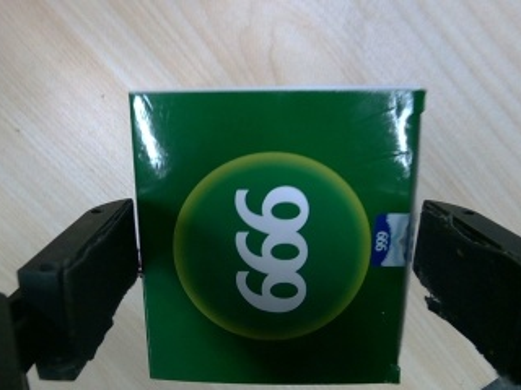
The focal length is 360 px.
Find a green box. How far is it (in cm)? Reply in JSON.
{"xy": [275, 169], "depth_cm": 8.0}
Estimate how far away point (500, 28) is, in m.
0.154
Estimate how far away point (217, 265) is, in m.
0.086
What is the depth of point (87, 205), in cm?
17.6
